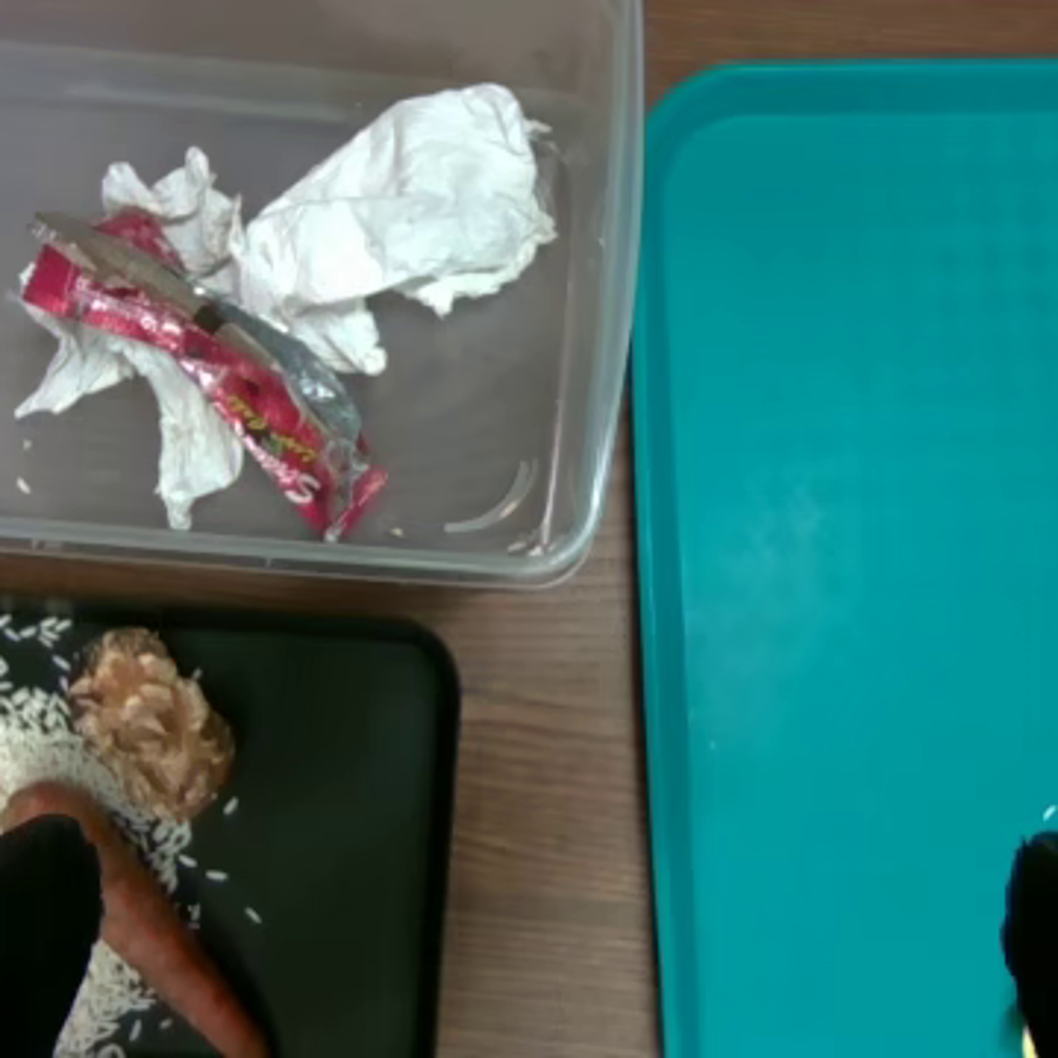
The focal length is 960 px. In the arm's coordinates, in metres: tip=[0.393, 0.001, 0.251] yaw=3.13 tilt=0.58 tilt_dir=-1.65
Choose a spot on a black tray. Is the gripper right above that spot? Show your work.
Black tray: pixel (362, 794)
Where the gripper would land: (517, 712)
Error right in the picture ~ -0.055 m
Error up in the picture ~ -0.030 m
Picture right, in the arm's axes = (cos(yaw), sin(yaw)) = (cos(3.13), sin(3.13)) = (-1.000, 0.012)
Picture up, in the arm's axes = (-sin(yaw), cos(yaw)) = (-0.012, -1.000)
Move = error right * picture right + error up * picture up = -0.055 * (-1.000, 0.012) + (-0.030) * (-0.012, -1.000) = (0.055, 0.029) m
Goal = tip + move = (0.393, 0.001) + (0.055, 0.029) = (0.448, 0.030) m
Length of the move = sqrt(0.055**2 + 0.029**2) = 0.062 m
Lined up (within 0.02 m)? 0.062 >= 0.02, so no
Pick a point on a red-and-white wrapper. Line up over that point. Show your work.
Red-and-white wrapper: pixel (216, 371)
Where the gripper would land: (517, 712)
Error right in the picture ~ -0.105 m
Error up in the picture ~ 0.115 m
Picture right, in the arm's axes = (cos(yaw), sin(yaw)) = (cos(3.13), sin(3.13)) = (-1.000, 0.012)
Picture up, in the arm's axes = (-sin(yaw), cos(yaw)) = (-0.012, -1.000)
Move = error right * picture right + error up * picture up = -0.105 * (-1.000, 0.012) + 0.115 * (-0.012, -1.000) = (0.104, -0.116) m
Goal = tip + move = (0.393, 0.001) + (0.104, -0.116) = (0.497, -0.115) m
Length of the move = sqrt(0.104**2 + (-0.116)**2) = 0.156 m
Already lined up (within 0.02 m)? 0.156 >= 0.02, so no
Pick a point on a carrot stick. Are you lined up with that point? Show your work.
Carrot stick: pixel (157, 927)
Where the gripper would land: (517, 712)
Error right in the picture ~ -0.119 m
Error up in the picture ~ -0.071 m
Picture right, in the arm's axes = (cos(yaw), sin(yaw)) = (cos(3.13), sin(3.13)) = (-1.000, 0.012)
Picture up, in the arm's axes = (-sin(yaw), cos(yaw)) = (-0.012, -1.000)
Move = error right * picture right + error up * picture up = -0.119 * (-1.000, 0.012) + (-0.071) * (-0.012, -1.000) = (0.120, 0.070) m
Goal = tip + move = (0.393, 0.001) + (0.120, 0.070) = (0.513, 0.071) m
Length of the move = sqrt(0.120**2 + 0.070**2) = 0.139 m
Lined up (within 0.02 m)? 0.139 >= 0.02, so no
